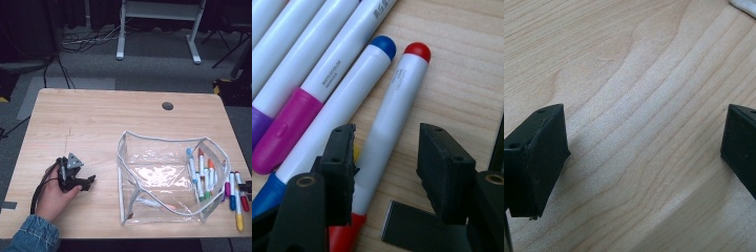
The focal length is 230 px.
Under 180 mm from the camera, point (437, 133)?

yes

Give me the difference in range between the blue marker near (345, 105) and point (351, 131), the first being farther. (Unit: millimetres) Just the number.

30

Depth of the red marker near (392, 121) from the viewer? (Unit: millimetres) Just the number.

113

